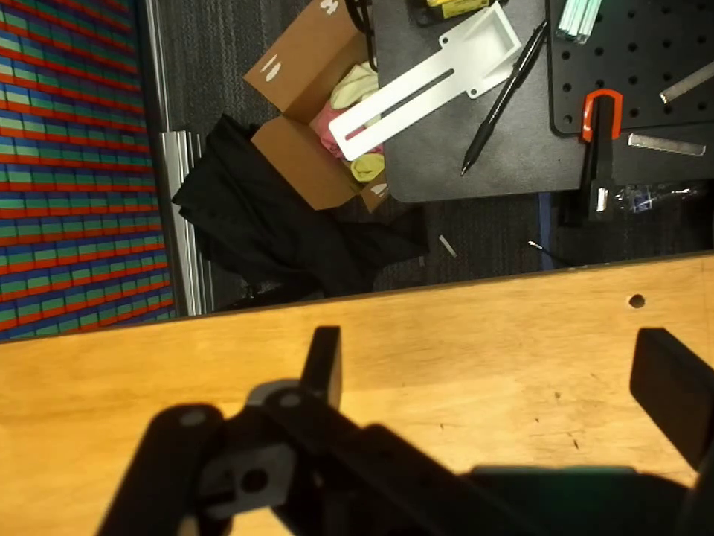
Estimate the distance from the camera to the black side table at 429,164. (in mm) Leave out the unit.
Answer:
494
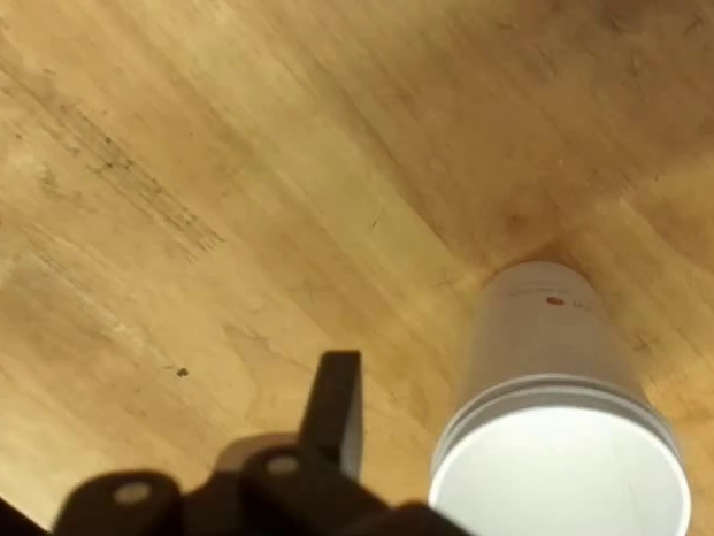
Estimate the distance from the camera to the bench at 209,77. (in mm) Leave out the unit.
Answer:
358
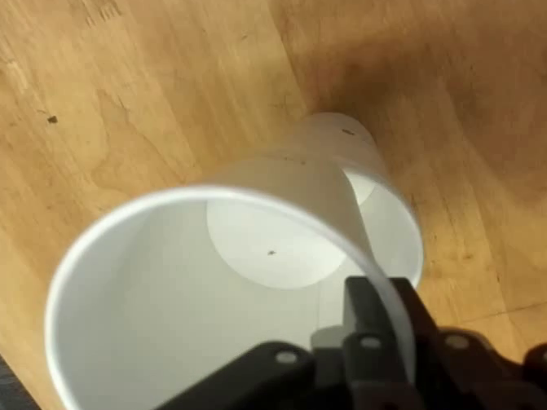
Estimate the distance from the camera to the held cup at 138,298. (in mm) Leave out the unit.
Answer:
197
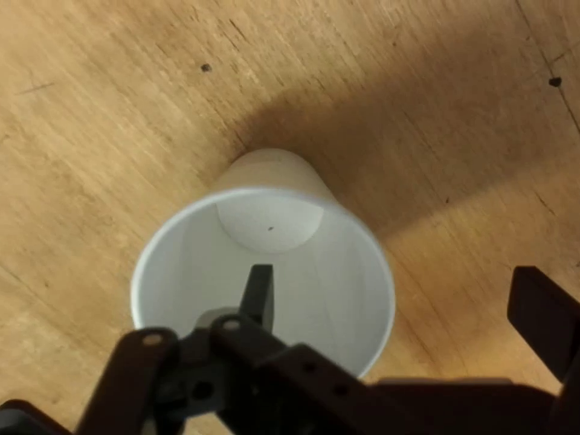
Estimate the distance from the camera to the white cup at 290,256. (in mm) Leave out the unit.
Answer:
250
